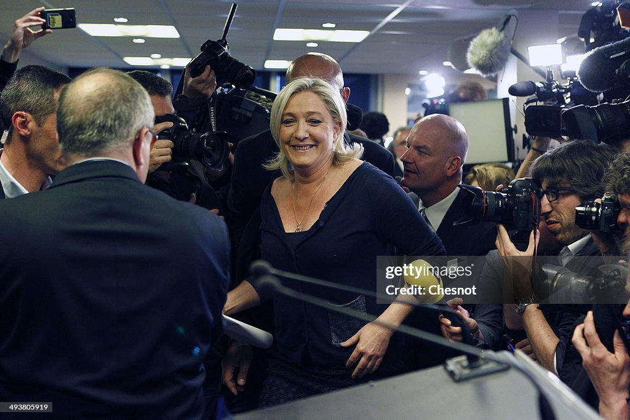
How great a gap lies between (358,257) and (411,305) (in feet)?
0.63

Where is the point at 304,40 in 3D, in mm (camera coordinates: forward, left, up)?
(6797, 110, 1840)

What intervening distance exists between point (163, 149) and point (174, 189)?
0.14m

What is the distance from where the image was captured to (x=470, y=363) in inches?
39.2

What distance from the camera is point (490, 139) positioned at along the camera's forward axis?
372cm

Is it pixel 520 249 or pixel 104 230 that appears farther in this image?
pixel 520 249

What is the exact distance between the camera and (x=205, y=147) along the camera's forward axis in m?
1.83

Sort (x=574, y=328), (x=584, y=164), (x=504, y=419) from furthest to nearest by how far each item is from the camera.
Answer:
1. (x=584, y=164)
2. (x=574, y=328)
3. (x=504, y=419)

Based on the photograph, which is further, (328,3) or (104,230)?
(328,3)

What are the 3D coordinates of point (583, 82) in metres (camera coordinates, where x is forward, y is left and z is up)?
(2.21, -0.95, 0.45)

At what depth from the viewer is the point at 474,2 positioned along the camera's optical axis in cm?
503

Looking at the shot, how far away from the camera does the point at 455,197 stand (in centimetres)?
245

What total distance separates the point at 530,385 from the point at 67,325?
0.71 m

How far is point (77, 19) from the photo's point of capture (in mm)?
5691

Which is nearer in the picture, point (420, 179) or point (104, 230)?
point (104, 230)

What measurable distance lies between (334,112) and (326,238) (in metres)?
0.38

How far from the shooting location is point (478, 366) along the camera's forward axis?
98 cm

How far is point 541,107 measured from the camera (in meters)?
2.39

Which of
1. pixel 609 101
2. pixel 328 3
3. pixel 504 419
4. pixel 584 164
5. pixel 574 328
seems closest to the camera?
pixel 504 419

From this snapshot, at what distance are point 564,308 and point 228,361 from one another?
0.96m

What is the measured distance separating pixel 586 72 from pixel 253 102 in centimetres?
117

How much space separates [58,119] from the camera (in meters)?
1.08

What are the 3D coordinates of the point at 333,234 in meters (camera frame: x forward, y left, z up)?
(1.60, -0.05, -0.06)
